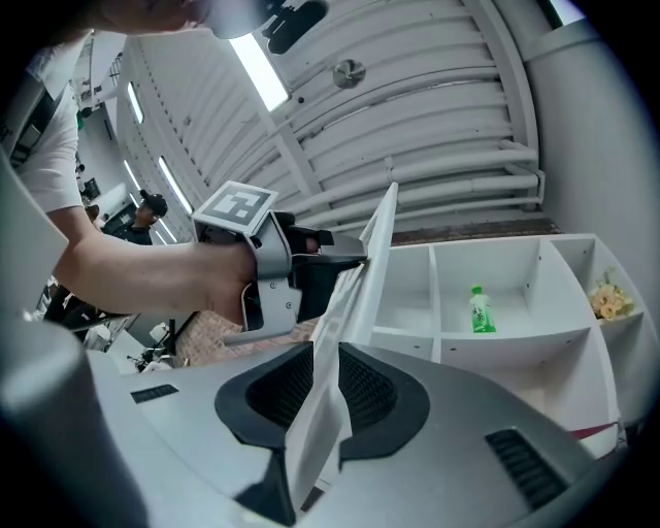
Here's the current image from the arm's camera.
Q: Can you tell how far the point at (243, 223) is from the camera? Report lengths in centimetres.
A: 12.1 cm
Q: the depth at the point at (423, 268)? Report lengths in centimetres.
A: 51.1 cm
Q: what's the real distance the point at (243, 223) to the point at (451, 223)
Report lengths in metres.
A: 1.294 m
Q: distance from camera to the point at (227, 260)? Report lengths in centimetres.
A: 12.1 cm
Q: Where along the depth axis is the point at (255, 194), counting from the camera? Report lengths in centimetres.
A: 14.2 cm
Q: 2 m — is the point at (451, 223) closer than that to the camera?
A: Yes
